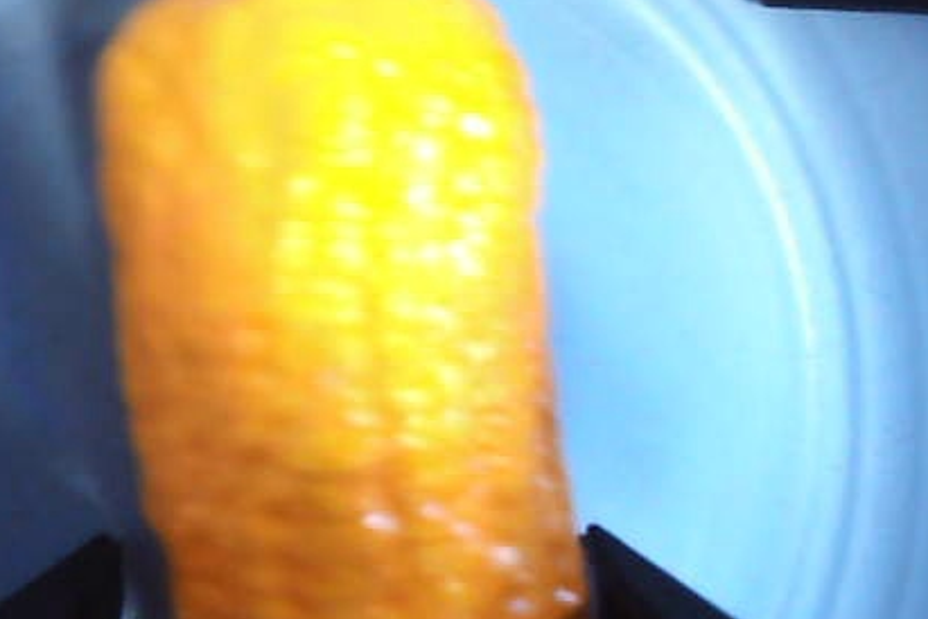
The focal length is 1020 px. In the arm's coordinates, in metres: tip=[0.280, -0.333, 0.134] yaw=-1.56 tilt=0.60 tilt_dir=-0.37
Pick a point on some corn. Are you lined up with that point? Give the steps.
Corn: at (319, 125)
Going straight down, the gripper lands at: (361, 559)
Error right in the image ≈ -0.012 m
Error up in the image ≈ 0.041 m
Image right, in the arm's axes = (cos(yaw), sin(yaw)) = (cos(-1.56), sin(-1.56)) = (0.011, -1.000)
Image up, in the arm's axes = (-sin(yaw), cos(yaw)) = (1.000, 0.011)
Move = error right × image right + error up × image up = -0.012 × (0.011, -1.000) + 0.041 × (1.000, 0.011) = (0.041, 0.012) m
Goal = tip + move = (0.280, -0.333) + (0.041, 0.012) = (0.321, -0.321) m
Distance to move = √(0.041² + 0.012²) = 0.043 m
Lined up (within 0.02 m)? 0.043 ≥ 0.02, so no
